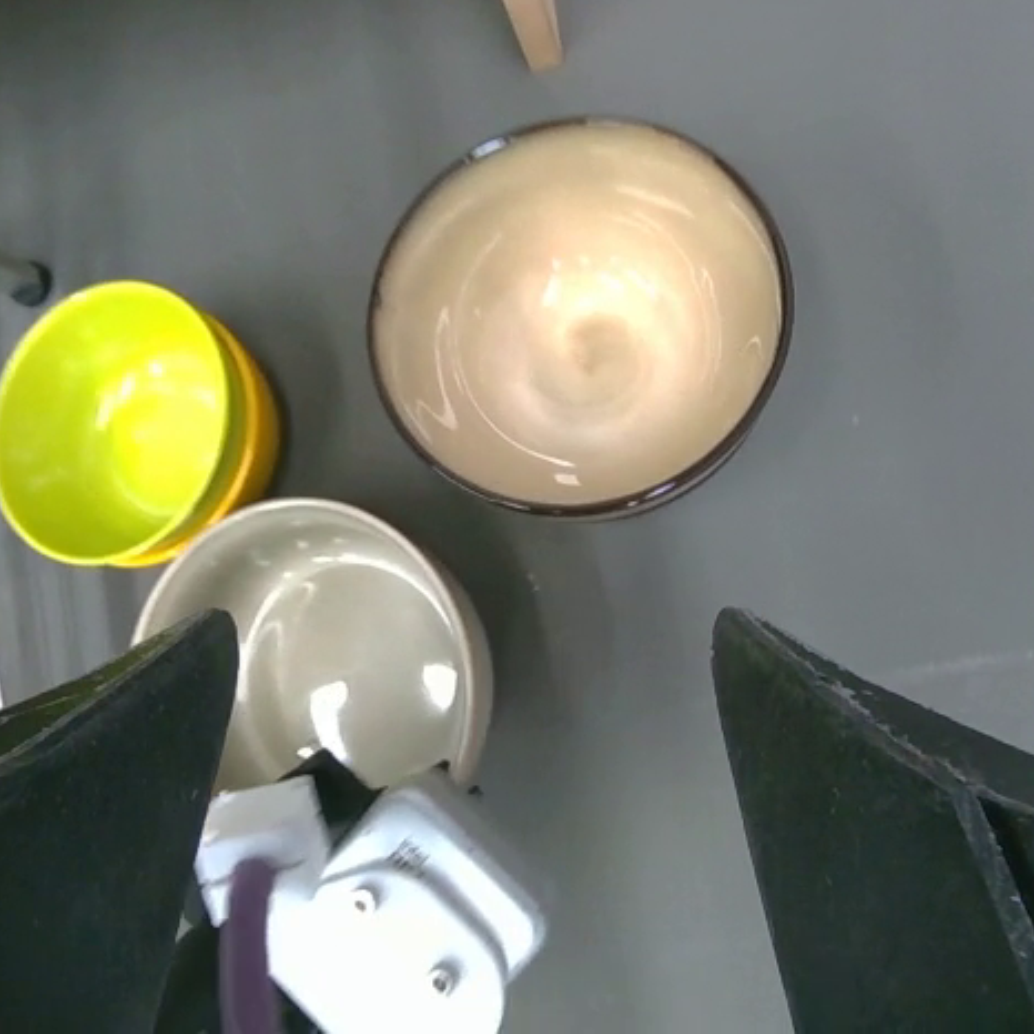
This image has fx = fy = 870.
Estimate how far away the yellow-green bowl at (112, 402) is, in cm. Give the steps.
Physical size ~ 11.4 cm
Opposite edges: (81, 562), (137, 281)
Size in pixels = sqrt((137 - 81)**2 + (562 - 281)**2) = 287 px
Distance from the camera = focal length * physical size / size in pixels = 870 * 11.4 / 287 = 34.6 cm
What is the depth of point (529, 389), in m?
0.320
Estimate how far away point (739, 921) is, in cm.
32.7
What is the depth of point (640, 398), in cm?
31.2
